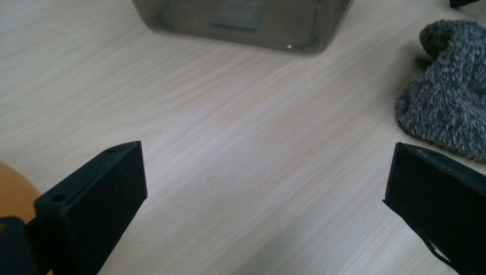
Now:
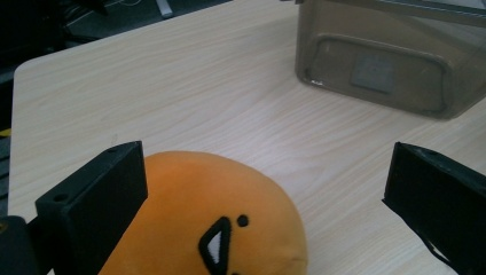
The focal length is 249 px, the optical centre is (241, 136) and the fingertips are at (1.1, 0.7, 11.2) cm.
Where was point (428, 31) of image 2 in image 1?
out of view
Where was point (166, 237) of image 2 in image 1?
out of view
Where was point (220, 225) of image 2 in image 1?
out of view
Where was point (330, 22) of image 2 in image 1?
out of view
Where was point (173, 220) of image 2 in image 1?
out of view
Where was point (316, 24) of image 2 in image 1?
out of view
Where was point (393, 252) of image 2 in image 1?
[234, 224]
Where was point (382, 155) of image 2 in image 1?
[236, 105]
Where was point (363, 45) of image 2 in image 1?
out of view
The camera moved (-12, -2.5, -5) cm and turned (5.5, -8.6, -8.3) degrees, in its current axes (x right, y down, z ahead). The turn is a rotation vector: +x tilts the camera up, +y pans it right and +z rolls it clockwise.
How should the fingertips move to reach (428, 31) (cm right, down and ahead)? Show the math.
Same point in image 1: out of view, so can't triangulate
Depth by eye ≈ 22.7 cm
Right of the camera ≈ 17.2 cm
Down from the camera ≈ -9.7 cm
From the fingertips = (right, down, depth) − fingertips = (17.2, -9.7, 22.7) − (1.1, 0.7, 11.2) = (16.1, -10.4, 11.5) cm
Between the fingers? no
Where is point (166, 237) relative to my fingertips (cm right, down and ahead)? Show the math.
Same point in image 1: out of view, so can't triangulate
Depth by eye ≈ 12.3 cm
Right of the camera = (x − centre x) × depth ÷ focal length = (166 − 241) × 12.3 ÷ 249 = -3.7 cm
Down from the camera = (y − centre y) × depth ÷ focal length = (237 − 136) × 12.3 ÷ 249 = 5.0 cm
From the fingertips = (right, down, depth) − fingertips = (-3.7, 5.0, 12.3) − (1.1, 0.7, 11.2) = (-4.8, 4.3, 1.1) cm
Between the fingers? no
